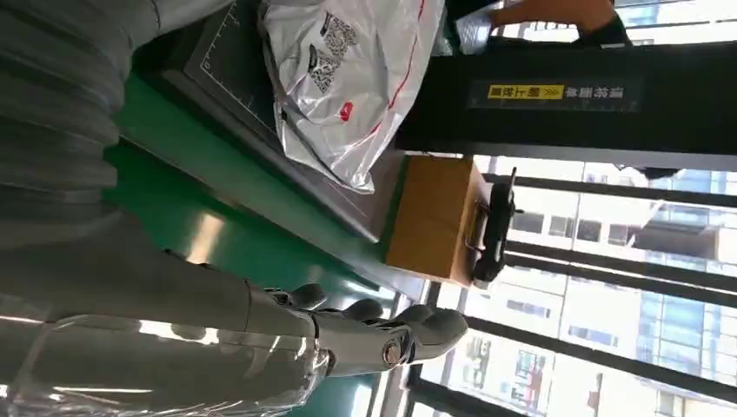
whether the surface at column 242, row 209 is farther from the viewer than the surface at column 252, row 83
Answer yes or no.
Yes
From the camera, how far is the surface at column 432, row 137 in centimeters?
52.9 cm
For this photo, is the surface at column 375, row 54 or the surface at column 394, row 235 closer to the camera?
The surface at column 375, row 54
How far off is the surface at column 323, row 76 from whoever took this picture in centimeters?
29.3 cm
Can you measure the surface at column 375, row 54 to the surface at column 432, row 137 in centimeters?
21.5 cm
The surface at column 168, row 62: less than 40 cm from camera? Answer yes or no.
Yes
